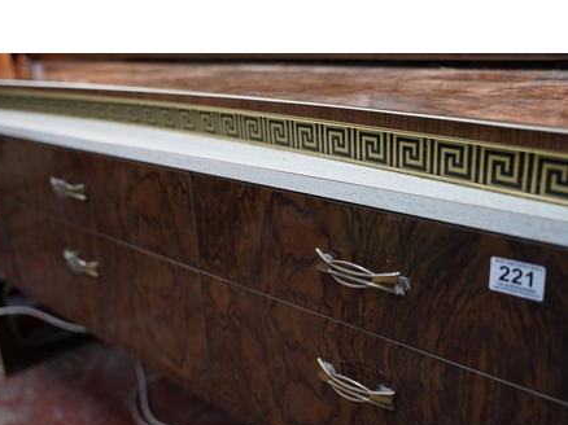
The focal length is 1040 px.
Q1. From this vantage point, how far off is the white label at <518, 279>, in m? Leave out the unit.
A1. 0.964

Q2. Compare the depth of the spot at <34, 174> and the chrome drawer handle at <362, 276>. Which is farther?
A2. spot at <34, 174>

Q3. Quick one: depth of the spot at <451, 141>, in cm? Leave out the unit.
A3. 100.8

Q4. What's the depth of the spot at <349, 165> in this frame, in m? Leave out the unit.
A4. 1.096

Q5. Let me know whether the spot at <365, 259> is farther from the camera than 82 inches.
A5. No

